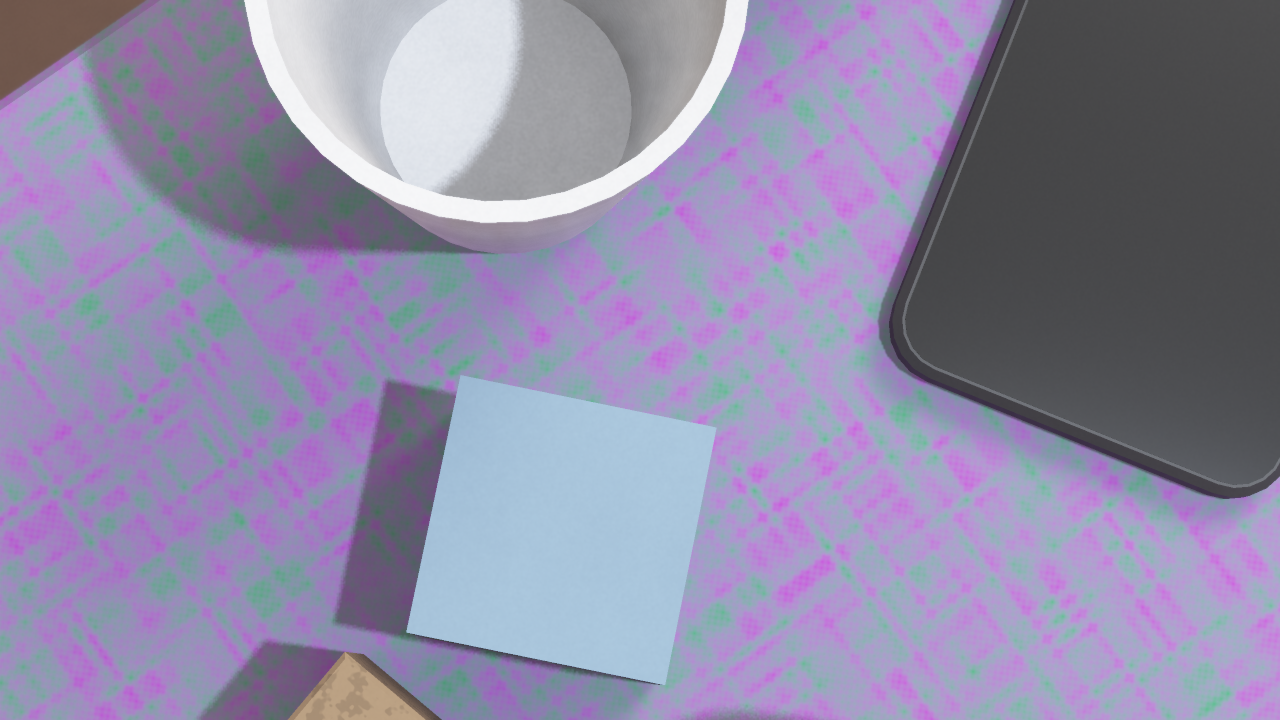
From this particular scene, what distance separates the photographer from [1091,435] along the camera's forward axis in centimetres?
47.9

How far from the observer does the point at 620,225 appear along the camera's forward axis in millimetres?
488

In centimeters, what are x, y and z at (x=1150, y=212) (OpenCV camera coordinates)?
(8.8, -2.5, 48.3)

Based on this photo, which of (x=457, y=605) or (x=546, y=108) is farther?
(x=546, y=108)

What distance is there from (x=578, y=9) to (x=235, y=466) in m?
0.10

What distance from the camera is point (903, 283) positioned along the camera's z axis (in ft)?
1.58

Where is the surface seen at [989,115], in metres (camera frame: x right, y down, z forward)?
(0.061, -0.042, 0.484)

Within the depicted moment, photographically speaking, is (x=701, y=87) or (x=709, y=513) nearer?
(x=701, y=87)

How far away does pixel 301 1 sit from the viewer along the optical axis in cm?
41.6

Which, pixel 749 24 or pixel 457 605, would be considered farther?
pixel 749 24

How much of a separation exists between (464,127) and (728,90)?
4.7 centimetres

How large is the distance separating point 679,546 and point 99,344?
11.3 cm

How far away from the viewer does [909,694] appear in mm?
481

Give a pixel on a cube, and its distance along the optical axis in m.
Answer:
(561, 530), 0.440 m

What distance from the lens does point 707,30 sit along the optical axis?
40.7 cm

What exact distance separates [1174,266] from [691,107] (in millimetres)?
127

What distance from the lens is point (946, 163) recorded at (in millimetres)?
491

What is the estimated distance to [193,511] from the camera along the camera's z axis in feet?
1.57
